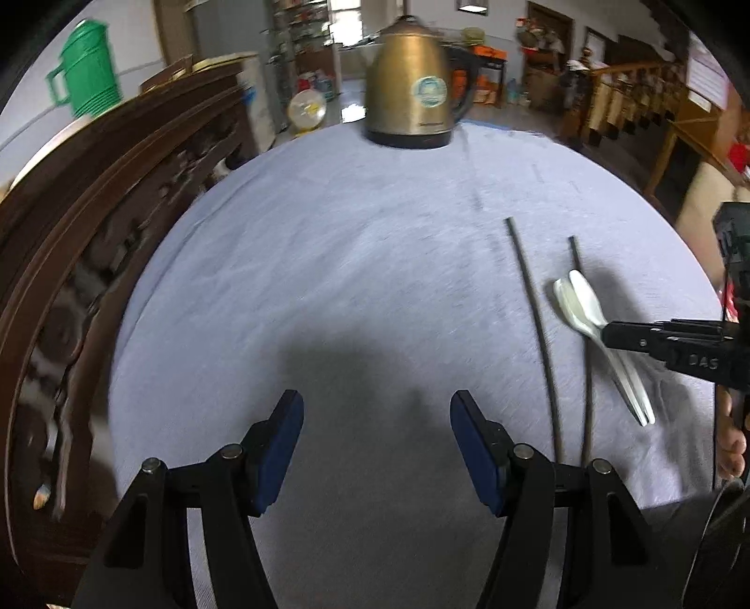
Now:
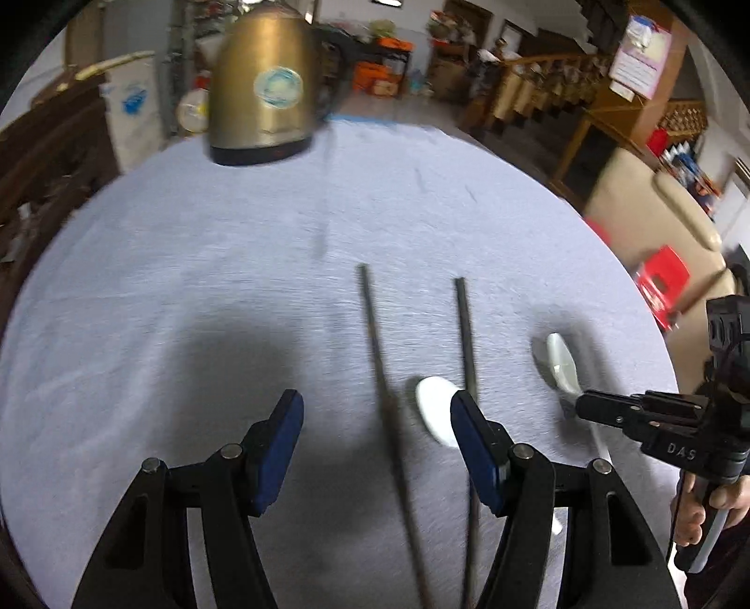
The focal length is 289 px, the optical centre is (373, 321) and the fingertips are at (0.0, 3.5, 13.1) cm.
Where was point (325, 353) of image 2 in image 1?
[491, 261]
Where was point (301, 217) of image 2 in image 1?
[457, 185]
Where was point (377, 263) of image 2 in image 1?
[516, 219]
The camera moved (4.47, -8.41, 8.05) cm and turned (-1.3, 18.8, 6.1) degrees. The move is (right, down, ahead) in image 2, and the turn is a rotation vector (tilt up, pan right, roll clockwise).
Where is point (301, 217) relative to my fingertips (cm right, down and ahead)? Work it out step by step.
In image 1: (457, 185)
Lens distortion: too large to triangulate
Estimated depth ≈ 24.2 cm
Right of the camera ≈ -6.5 cm
Down from the camera ≈ -9.4 cm
Offset = (right, down, depth) − fingertips = (-6.5, -9.4, 24.2) − (0.0, 3.5, 13.1) = (-6.5, -12.9, 11.1) cm
Between the fingers? no
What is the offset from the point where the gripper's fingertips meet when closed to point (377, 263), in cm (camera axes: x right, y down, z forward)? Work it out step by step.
In image 1: (516, 219)
Lens distortion: too large to triangulate
Estimated depth ≈ 22.4 cm
Right of the camera = (x − centre x) × depth ÷ focal length = (377 − 373) × 22.4 ÷ 289 = 0.3 cm
Down from the camera = (y − centre y) × depth ÷ focal length = (263 − 321) × 22.4 ÷ 289 = -4.5 cm
Offset = (right, down, depth) − fingertips = (0.3, -4.5, 22.4) − (0.0, 3.5, 13.1) = (0.3, -8.0, 9.3) cm
Between the fingers? no
